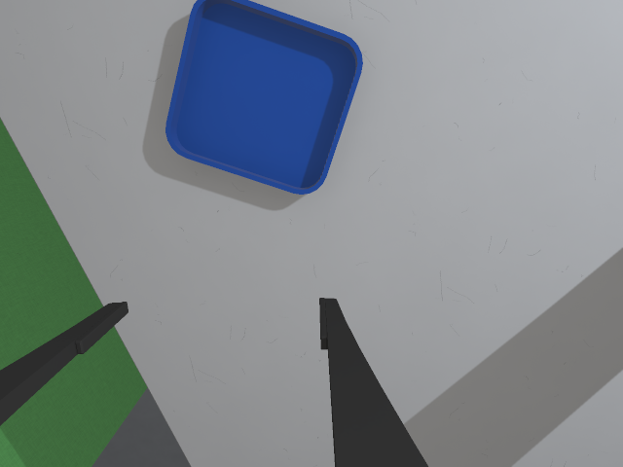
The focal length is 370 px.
distance from camera to the tray at x=262, y=93	0.23 m
depth reading for pixel x=326, y=18	0.22 m
closer to viewer pixel x=91, y=371 vs pixel x=171, y=255	pixel x=171, y=255
the tray at x=262, y=93 ↔ pixel x=105, y=204 distance	0.13 m
lens-to-pixel x=105, y=204 distance	0.25 m
pixel x=326, y=18 distance from pixel x=91, y=371	0.73 m
pixel x=539, y=380 to pixel x=195, y=417 dist	0.26 m
measured depth of pixel x=21, y=76	0.23 m
